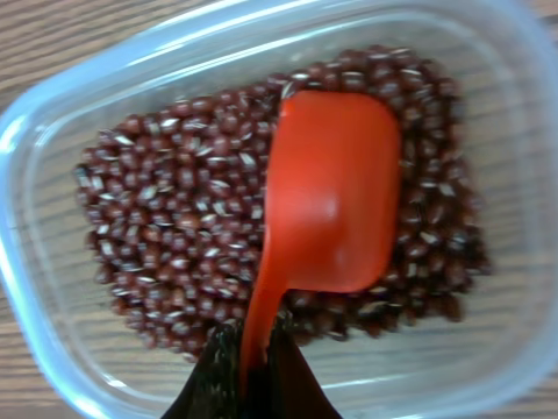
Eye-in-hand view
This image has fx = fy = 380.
In the real scene, the point at (71, 105) and the point at (30, 160) are separated by 4 centimetres, point to point.
The straight-line distance between the point at (338, 321) and the point at (170, 40) is 13 centimetres.
The point at (170, 40) is at a depth of 16 centimetres.
